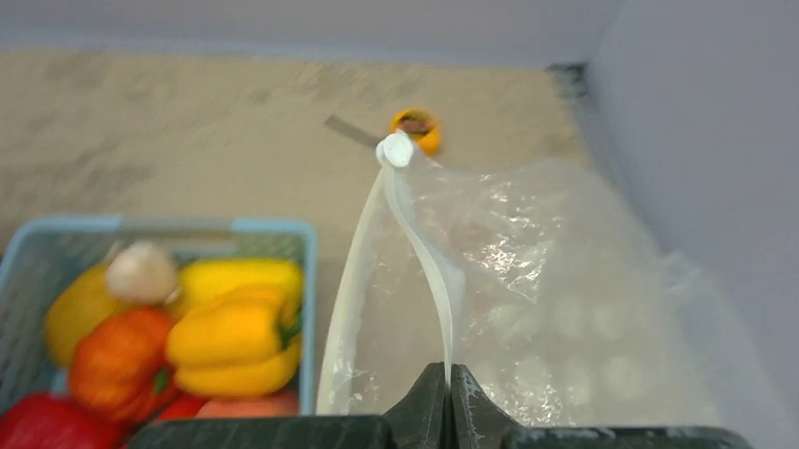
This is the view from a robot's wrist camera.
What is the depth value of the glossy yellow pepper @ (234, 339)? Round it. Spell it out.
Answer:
twelve inches
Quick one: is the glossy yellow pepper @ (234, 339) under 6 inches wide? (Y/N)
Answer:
Y
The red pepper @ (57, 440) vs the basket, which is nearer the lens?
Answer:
the red pepper
